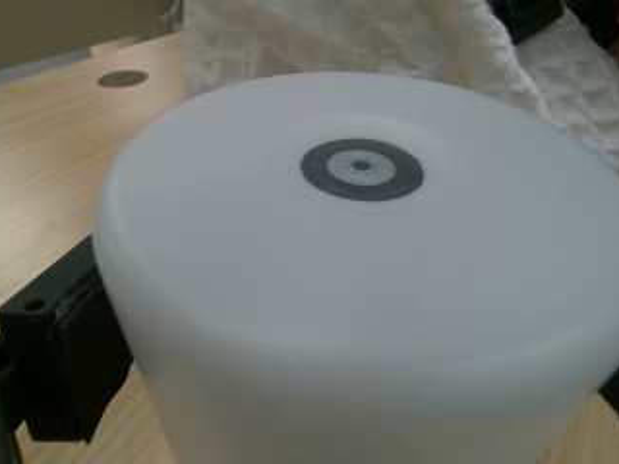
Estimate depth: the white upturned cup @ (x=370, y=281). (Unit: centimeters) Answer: 4.8
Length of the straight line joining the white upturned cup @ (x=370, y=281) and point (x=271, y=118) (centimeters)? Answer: 4.1
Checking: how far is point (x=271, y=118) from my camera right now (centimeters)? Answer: 7.7
